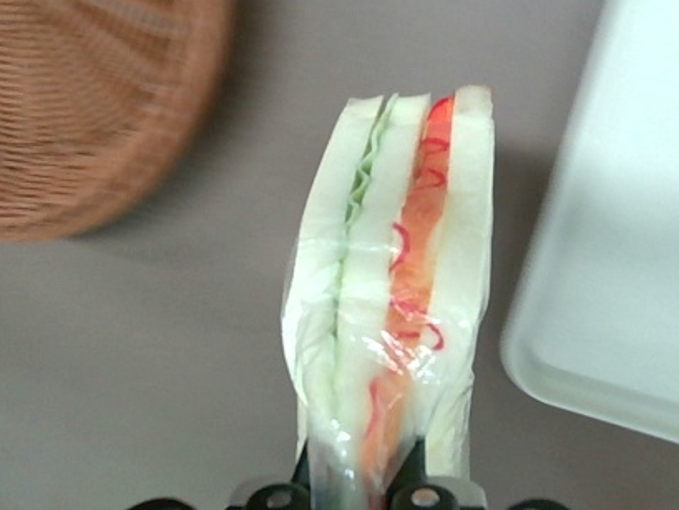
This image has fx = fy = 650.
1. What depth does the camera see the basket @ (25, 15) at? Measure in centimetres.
That's 37.2cm.
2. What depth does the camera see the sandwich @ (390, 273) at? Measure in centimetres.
That's 15.0cm.
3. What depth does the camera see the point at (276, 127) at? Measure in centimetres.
That's 36.1cm.
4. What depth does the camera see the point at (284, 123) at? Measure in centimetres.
That's 35.9cm.
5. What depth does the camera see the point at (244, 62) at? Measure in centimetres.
That's 35.5cm.
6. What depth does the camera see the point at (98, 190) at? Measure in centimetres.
That's 35.5cm.
